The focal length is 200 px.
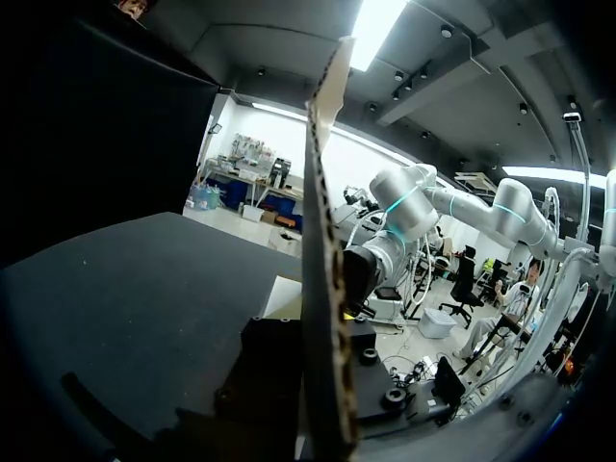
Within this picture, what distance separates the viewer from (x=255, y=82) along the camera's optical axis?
3920 millimetres

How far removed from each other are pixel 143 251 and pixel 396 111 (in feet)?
13.691

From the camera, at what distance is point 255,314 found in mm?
349

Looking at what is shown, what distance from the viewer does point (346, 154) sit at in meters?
4.652

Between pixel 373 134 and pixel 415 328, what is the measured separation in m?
4.075

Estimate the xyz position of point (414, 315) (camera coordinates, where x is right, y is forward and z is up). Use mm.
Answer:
(1299, 2106, -1109)

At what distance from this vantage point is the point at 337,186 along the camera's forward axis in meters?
4.731

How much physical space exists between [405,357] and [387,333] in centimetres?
35.6

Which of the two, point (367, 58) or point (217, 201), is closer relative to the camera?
point (367, 58)

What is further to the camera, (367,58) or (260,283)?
(367,58)

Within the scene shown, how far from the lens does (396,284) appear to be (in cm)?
189.2

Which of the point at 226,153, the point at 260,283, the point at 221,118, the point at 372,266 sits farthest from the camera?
the point at 226,153

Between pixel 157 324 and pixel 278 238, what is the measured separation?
223.6 centimetres

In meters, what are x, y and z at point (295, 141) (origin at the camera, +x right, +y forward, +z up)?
(-0.331, 4.653, 2.070)

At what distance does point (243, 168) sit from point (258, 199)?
97.1cm

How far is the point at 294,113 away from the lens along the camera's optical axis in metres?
4.323

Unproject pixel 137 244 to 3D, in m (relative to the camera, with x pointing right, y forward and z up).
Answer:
(-0.431, 0.371, -0.048)

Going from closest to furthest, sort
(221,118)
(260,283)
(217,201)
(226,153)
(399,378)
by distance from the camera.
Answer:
(260,283) < (399,378) < (217,201) < (221,118) < (226,153)

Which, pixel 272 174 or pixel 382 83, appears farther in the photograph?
pixel 272 174

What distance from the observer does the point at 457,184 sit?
4.457 meters

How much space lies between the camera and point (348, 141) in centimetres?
461.7

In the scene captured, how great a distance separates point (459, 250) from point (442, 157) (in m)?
2.639

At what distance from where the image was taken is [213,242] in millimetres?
587
